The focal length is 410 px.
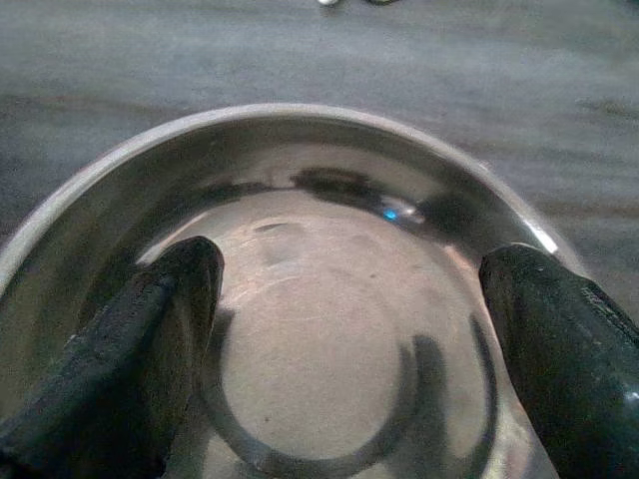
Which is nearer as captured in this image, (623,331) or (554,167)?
(623,331)

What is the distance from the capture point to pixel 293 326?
0.121 meters

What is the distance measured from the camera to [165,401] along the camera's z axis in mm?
68

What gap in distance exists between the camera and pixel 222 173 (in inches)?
5.50

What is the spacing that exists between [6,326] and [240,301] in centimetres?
5.8

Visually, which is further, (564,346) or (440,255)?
(440,255)

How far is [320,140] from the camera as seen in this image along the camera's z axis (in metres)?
0.145

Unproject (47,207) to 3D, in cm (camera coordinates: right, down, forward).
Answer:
(-7.4, -0.8, 10.9)

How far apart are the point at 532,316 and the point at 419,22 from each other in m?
0.214

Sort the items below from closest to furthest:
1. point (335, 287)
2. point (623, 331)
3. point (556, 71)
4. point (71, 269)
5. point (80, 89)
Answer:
point (623, 331), point (71, 269), point (335, 287), point (80, 89), point (556, 71)

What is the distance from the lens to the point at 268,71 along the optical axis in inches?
7.19

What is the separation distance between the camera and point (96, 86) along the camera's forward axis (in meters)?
0.159

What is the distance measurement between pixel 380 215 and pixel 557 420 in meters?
0.093

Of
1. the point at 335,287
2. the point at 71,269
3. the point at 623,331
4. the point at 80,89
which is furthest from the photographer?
the point at 80,89

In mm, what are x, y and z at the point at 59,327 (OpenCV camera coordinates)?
(-67, 24, 104)

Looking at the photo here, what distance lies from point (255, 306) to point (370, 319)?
36 mm

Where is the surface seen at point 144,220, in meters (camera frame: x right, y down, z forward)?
(-0.055, -0.005, 0.126)

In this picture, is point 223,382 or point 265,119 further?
point 265,119

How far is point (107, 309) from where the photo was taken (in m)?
0.066

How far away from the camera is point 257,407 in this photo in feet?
0.352

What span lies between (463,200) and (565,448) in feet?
0.302

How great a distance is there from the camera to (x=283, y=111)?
0.479 feet

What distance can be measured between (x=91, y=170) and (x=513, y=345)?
0.406 feet
